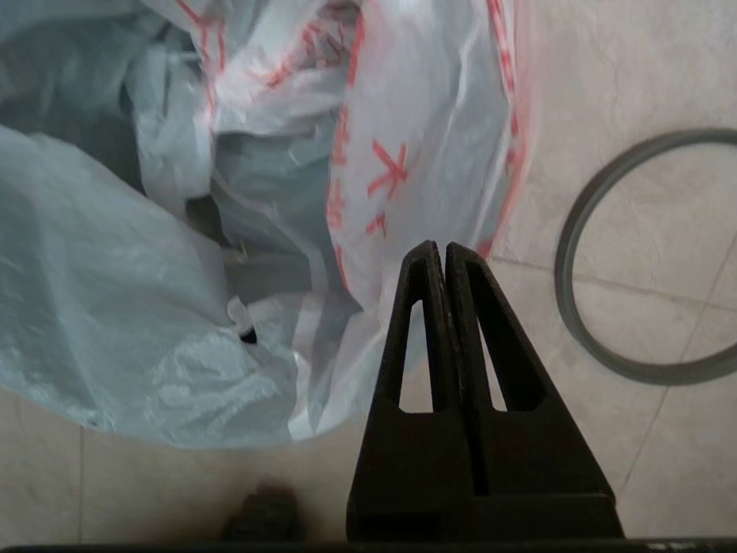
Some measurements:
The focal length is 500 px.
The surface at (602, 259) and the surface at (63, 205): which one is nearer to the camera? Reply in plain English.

In the depth comparison of the surface at (602, 259) and the surface at (63, 205), the closer one is the surface at (63, 205).

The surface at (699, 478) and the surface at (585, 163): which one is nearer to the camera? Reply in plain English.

In the depth comparison of the surface at (699, 478) and the surface at (585, 163), the closer one is the surface at (585, 163).

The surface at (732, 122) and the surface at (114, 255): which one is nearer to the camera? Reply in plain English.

In the depth comparison of the surface at (732, 122) and the surface at (114, 255), the closer one is the surface at (114, 255).

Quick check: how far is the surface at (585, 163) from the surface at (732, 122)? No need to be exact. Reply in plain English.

As the crow flies, the surface at (585, 163) to the surface at (732, 122) is 13 centimeters.

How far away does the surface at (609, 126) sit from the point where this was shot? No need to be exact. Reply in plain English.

Along the camera's viewing axis, the surface at (609, 126) is 41 centimeters out.

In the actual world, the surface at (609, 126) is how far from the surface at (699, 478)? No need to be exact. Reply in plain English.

distance from the surface at (609, 126) to the surface at (699, 478) is roughly 41 centimeters

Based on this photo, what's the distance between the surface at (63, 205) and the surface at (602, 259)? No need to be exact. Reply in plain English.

The distance of the surface at (63, 205) from the surface at (602, 259) is about 43 centimeters.

